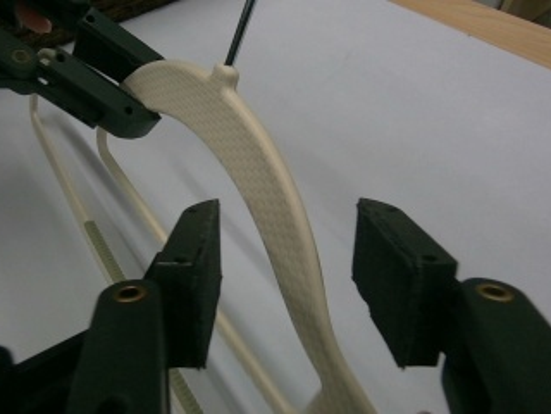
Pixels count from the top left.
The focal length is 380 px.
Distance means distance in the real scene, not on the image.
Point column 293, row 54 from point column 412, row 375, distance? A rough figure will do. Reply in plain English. Taking depth into account, point column 293, row 54 and point column 412, row 375 are 26 cm apart.
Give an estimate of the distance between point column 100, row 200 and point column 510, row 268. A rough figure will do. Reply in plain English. As the crow flies, point column 100, row 200 to point column 510, row 268 is 23 cm.
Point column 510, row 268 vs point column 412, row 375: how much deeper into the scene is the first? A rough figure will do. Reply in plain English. From the viewpoint, point column 510, row 268 is farther than point column 412, row 375 by approximately 3 cm.
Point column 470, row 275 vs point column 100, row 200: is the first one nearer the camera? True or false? True
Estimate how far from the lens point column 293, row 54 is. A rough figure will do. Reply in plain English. Relative to the camera, point column 293, row 54 sits at a depth of 32 cm.
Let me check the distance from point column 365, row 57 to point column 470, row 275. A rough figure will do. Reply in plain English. As the crow flies, point column 365, row 57 to point column 470, row 275 is 20 cm.
